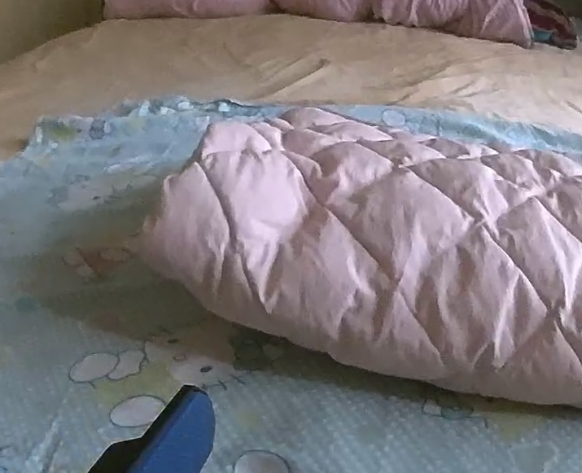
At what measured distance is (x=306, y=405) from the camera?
0.964 ft

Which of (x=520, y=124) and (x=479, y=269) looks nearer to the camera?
(x=479, y=269)

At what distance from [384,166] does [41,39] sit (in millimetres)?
2432

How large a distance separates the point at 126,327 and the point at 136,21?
4.211 feet

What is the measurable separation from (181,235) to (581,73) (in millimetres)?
1187

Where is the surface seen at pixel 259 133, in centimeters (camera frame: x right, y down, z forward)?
(-2.5, -7.5, 36.1)

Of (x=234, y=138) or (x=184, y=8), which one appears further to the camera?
(x=184, y=8)

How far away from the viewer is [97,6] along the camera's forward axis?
2.423 metres

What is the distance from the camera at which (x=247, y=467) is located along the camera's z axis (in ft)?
0.864

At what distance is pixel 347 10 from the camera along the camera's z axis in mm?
1349

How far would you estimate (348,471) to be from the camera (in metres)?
0.257

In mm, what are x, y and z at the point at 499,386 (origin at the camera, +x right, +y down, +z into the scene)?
(121, 90, 271)

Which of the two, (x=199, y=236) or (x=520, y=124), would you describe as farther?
(x=520, y=124)

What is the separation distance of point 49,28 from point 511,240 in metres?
2.563

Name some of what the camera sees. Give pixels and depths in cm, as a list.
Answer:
- pink quilted coat (481, 266): 27.3 cm
- printed sheet (334, 470): 25.9 cm

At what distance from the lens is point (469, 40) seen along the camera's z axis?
49.51 inches

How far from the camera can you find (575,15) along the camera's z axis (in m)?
1.631

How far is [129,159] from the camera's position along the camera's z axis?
585mm
